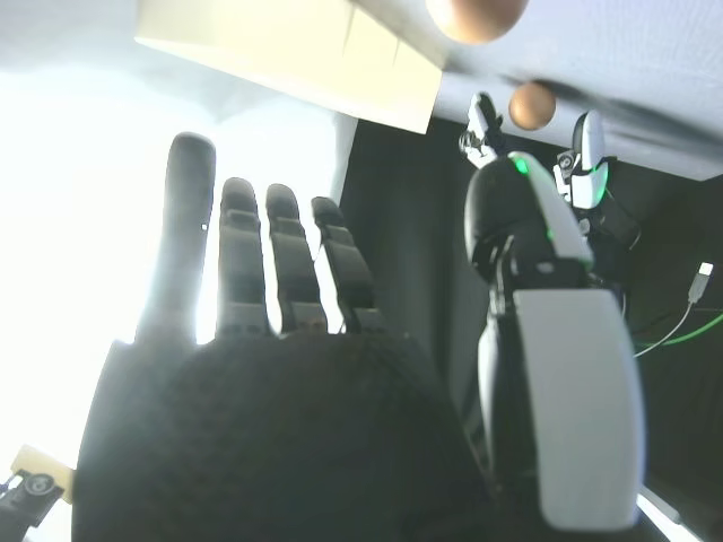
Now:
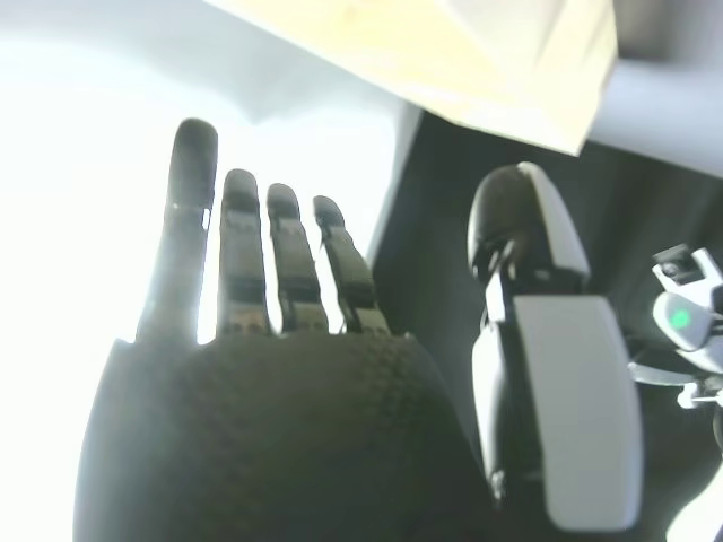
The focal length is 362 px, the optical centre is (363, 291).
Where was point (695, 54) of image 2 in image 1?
[463, 63]
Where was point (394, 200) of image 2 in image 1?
[344, 187]
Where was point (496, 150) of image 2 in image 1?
[423, 142]
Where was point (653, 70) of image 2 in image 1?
[460, 73]
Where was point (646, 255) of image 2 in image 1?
hidden
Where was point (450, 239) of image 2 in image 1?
[391, 218]
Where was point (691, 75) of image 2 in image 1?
[478, 74]
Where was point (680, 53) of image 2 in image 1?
[457, 62]
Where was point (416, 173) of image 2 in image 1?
[360, 164]
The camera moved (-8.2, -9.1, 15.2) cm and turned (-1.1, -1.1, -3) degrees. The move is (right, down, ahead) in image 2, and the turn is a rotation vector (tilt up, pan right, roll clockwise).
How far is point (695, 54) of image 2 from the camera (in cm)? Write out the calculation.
Match in image 1: (463, 63)
Lens distortion: too large to triangulate
Depth ≈ 20.5 cm
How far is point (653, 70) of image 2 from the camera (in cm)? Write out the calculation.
Match in image 1: (460, 73)
Lens distortion: too large to triangulate
Depth ≈ 25.3 cm
